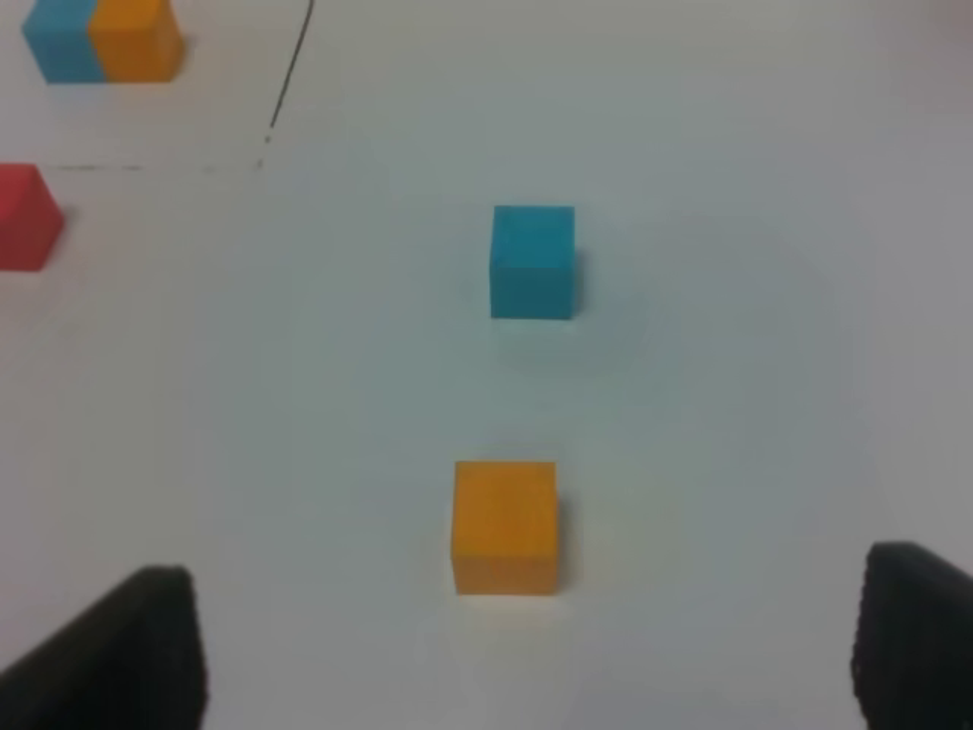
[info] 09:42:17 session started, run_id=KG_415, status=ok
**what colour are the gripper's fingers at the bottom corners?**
the gripper's fingers are black.

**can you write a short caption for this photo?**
a gripper hovers over a pale surface with a few colourful cubes scattered on it.

**How far is the red cube at (28,218) laterally from where the fingertips are? Reply in plain English.**
I need to move sideways to line up with the red cube at (28,218), and the move is 198 millimeters to the left.

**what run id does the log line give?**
the run id in the log is KG_415.

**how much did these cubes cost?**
can't tell the price from a photo

**Do I correct left or right to get aligned with the cyan-blue cube at (532,263)? Reply in plain English.**
The cyan-blue cube at (532,263) lies to the gripper's right.

